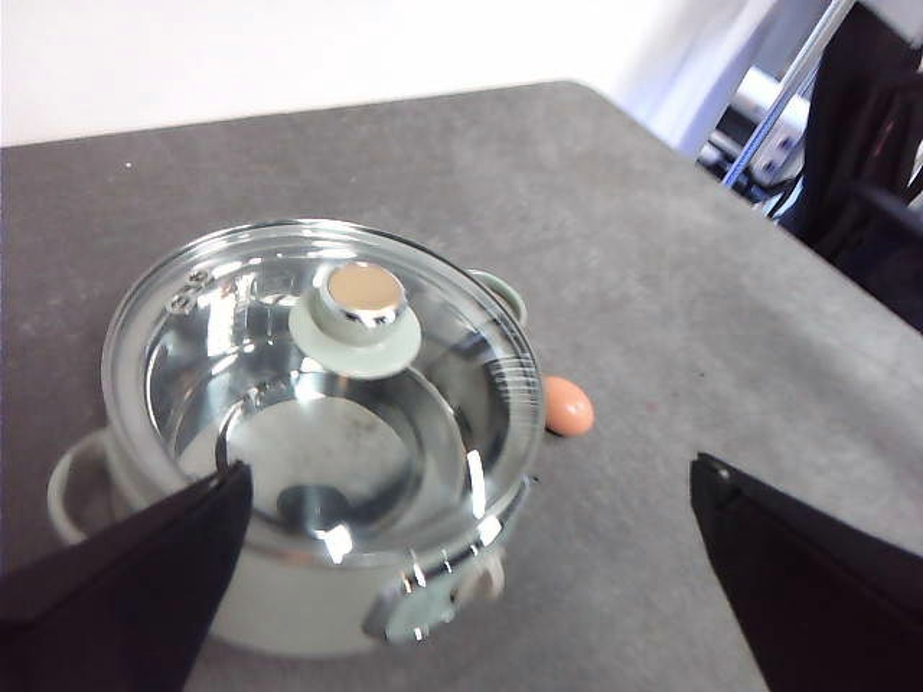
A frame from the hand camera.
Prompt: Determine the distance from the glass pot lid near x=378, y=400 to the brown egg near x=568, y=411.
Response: 16.0 cm

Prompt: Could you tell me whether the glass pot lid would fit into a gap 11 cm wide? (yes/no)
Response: no

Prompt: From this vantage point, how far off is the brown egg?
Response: 54.2 cm

